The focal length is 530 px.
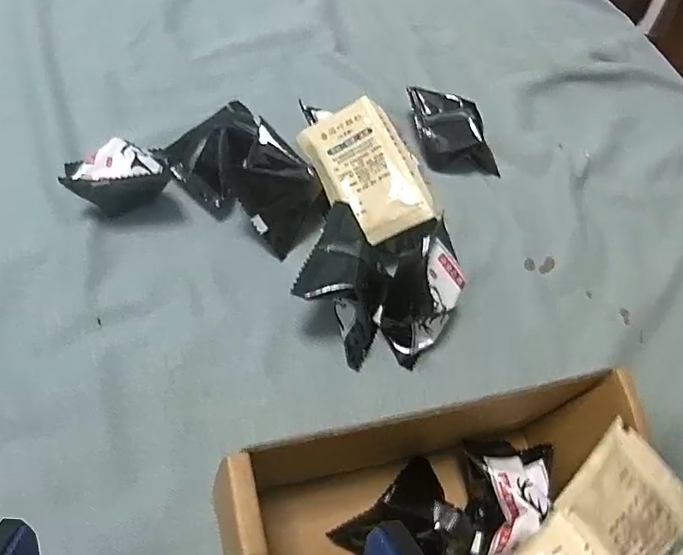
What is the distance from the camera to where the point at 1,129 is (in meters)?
0.289

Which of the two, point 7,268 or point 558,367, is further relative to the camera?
point 558,367

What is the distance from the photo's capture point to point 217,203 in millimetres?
276

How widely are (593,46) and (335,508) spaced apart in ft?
1.789

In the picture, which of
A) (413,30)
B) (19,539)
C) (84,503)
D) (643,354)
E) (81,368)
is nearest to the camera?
(19,539)

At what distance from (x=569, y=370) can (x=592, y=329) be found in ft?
0.121

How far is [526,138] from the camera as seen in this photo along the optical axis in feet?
1.230

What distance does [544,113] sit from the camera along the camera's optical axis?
40.0 centimetres

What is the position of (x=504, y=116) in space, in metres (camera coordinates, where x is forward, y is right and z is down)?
(0.383, 0.129, -0.126)

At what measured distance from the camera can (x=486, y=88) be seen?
39.8 cm

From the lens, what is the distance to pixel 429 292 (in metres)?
0.246

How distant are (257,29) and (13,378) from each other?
0.314m

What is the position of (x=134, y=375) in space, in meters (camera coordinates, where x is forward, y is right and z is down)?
(0.225, -0.094, 0.044)

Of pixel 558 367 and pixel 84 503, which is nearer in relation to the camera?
pixel 84 503

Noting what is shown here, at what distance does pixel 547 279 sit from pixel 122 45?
0.334m

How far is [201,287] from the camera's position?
255 millimetres

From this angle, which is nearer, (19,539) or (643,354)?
(19,539)

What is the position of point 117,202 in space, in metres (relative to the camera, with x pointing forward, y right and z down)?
(0.258, -0.114, -0.042)

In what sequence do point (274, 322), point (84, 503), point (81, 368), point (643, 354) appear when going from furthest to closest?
1. point (643, 354)
2. point (274, 322)
3. point (81, 368)
4. point (84, 503)

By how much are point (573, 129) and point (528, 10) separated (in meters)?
0.203

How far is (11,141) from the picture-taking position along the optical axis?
0.936 feet

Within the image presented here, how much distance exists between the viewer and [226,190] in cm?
27.1

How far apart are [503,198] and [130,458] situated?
0.270 meters
